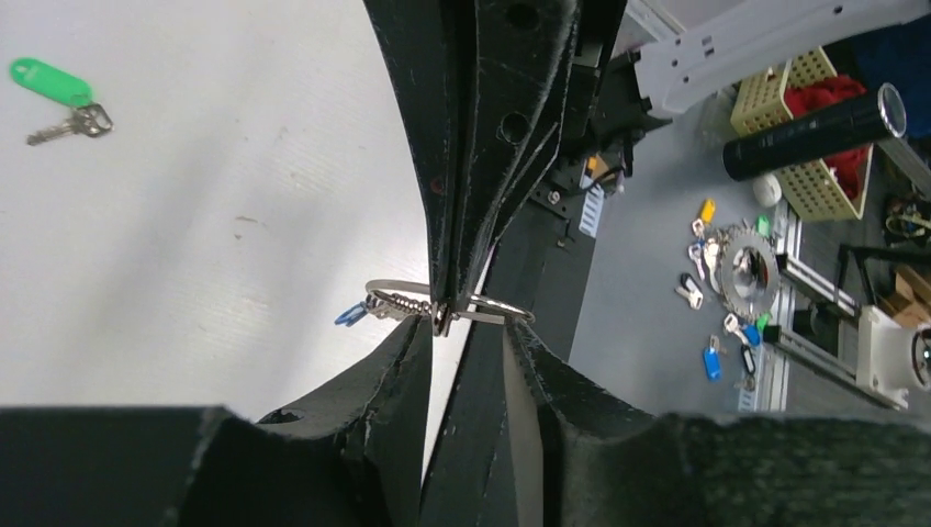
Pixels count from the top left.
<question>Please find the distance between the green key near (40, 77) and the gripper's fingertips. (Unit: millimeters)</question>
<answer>Close to 397 millimeters.</answer>
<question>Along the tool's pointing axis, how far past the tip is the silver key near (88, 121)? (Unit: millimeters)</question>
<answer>The silver key near (88, 121) is 225 millimeters ahead.</answer>
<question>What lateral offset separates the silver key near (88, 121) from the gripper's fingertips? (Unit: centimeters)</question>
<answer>Around 28.6 centimeters to the left.</answer>
